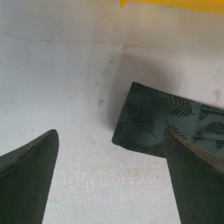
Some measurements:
Current distance from fingertips to the roll @ 156,119?
A. 5.3 cm
B. 9.2 cm
=> A. 5.3 cm
